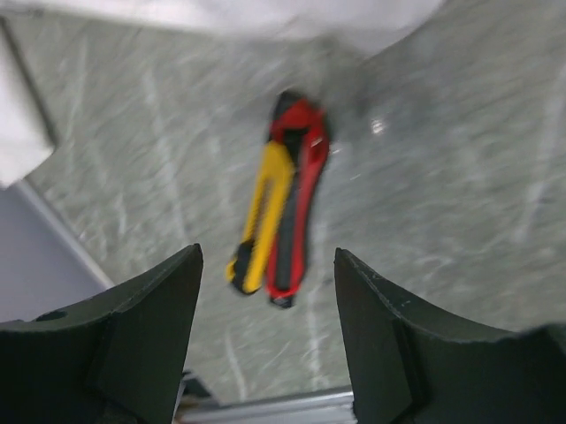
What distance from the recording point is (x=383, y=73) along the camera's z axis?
0.189 metres

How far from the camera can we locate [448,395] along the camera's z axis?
0.055 m

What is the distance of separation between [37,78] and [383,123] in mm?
216

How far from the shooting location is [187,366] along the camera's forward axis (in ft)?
1.142

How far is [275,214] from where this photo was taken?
0.670 ft

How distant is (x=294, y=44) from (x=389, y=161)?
0.088 m

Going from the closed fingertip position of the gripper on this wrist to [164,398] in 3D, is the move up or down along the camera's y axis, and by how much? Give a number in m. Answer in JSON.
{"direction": "down", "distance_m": 0.038}

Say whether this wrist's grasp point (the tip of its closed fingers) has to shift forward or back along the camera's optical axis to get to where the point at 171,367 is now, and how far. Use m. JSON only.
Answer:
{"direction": "back", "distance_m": 0.041}

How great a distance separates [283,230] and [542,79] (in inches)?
6.53

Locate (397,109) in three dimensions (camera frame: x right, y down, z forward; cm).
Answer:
(6.6, -6.0, 19.7)

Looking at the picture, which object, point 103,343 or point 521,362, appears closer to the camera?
point 521,362

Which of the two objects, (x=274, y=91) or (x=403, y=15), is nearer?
(x=403, y=15)

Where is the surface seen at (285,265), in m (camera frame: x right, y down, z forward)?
(0.002, 0.036, 0.244)

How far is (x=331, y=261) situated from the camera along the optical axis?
258mm

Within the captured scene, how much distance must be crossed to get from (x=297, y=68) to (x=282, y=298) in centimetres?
16.0

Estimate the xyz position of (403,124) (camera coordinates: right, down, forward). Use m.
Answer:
(0.071, -0.053, 0.201)

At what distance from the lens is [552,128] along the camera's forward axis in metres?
0.191

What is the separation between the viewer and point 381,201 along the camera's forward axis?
0.747 ft

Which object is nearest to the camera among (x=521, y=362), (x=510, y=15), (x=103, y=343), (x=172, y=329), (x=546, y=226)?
(x=521, y=362)

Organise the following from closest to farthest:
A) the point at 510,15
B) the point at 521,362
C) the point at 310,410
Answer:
the point at 521,362 → the point at 510,15 → the point at 310,410

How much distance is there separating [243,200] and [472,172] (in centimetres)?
14.7

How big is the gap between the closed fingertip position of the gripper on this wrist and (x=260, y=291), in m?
0.141

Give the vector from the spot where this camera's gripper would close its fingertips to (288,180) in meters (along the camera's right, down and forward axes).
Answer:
(0.010, -0.036, 0.043)

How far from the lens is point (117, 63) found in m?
0.205

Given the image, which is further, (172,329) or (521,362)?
(172,329)

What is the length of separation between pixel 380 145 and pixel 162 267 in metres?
0.149

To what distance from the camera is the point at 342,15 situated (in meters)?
0.149
